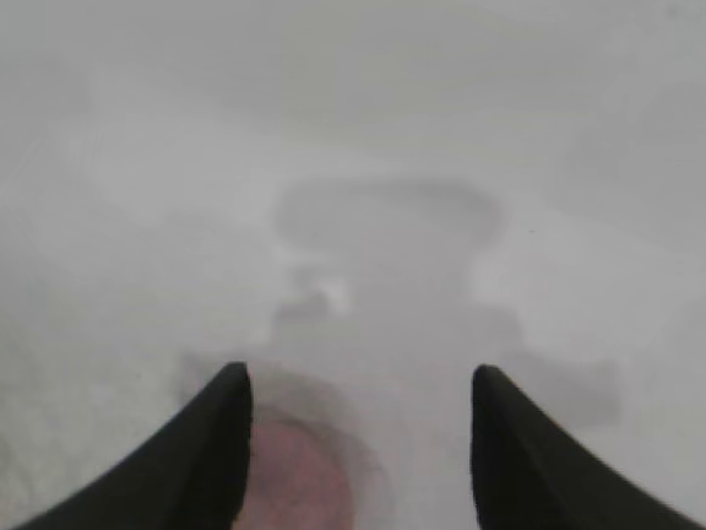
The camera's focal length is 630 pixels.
What is the distance between the camera and pixel <595, 198>? A rough figure will do.
0.25 meters
What is the distance between the camera and the peach seen at <299, 496>? A rough figure will do.
0.26 meters
What is the distance between the camera and pixel <321, 69>? A rough figure will do.
0.26 meters
What is the distance between the camera and pixel <501, 248>? A rough figure will do.
0.25 meters
What is the distance between the camera and pixel <288, 15>? A rough figure will do.
0.27 meters
What is the distance between the camera and pixel <470, 266>? A rough figure will do.
0.26 meters
how far away is pixel <479, 31> from the camera in this shot
A rough figure will do.
0.26 meters
From this vantage point, how far off is pixel <166, 404>? A rough figure will do.
0.26 meters
